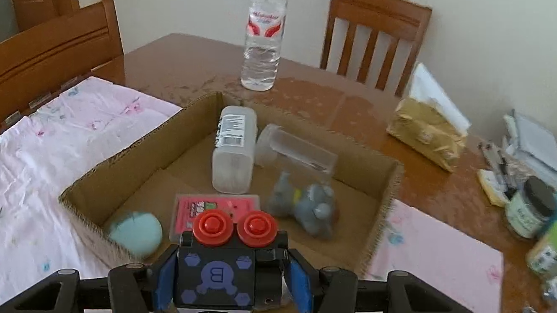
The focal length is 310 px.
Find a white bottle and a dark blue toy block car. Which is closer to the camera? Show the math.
White bottle: pixel (234, 150), depth ≈ 30.3 cm
Dark blue toy block car: pixel (217, 278), depth ≈ 12.0 cm
Comparison: 12.0 < 30.3
Closer: dark blue toy block car
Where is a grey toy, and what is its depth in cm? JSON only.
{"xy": [307, 204], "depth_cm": 29.2}
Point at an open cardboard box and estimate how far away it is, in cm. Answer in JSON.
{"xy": [382, 212], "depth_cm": 26.8}
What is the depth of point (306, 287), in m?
0.100
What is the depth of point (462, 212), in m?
0.355
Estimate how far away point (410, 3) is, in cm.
84.1
